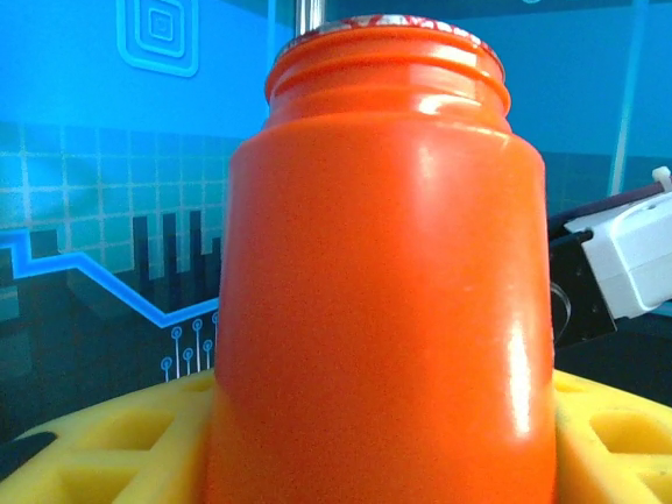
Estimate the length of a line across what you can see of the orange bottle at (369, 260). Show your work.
True size ~ 4.5 cm
Edge pixels: (225, 260), (546, 260)
Apparent size = 546 - 225 = 321 px
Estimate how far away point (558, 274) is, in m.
0.249
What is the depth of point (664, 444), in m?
0.060
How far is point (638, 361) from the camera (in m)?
0.614
